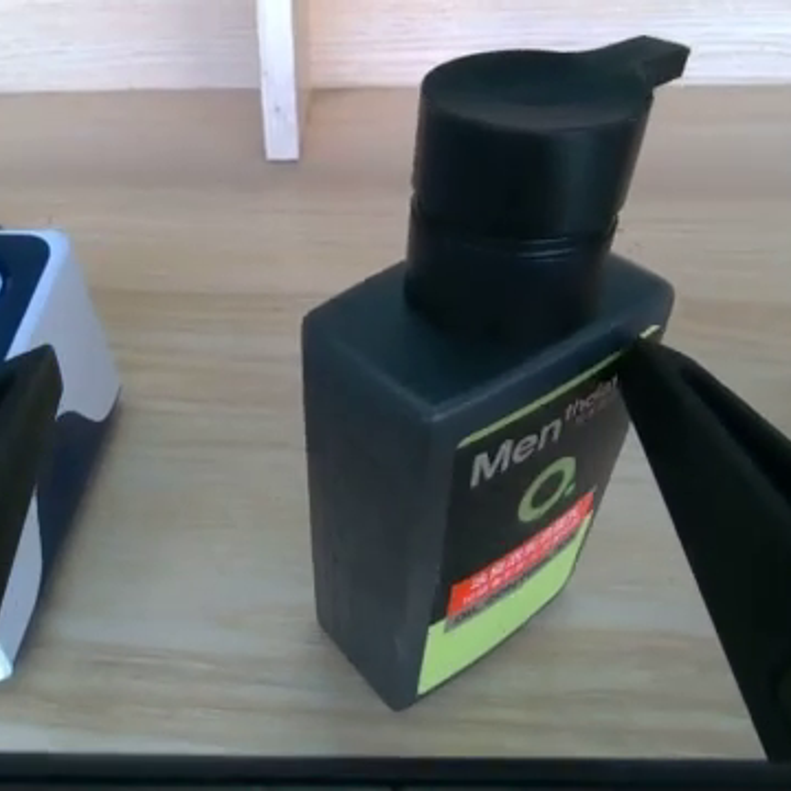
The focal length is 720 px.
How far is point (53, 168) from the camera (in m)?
0.377
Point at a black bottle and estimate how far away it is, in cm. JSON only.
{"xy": [462, 405], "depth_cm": 10.7}
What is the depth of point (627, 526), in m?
0.195
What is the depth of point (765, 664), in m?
0.084
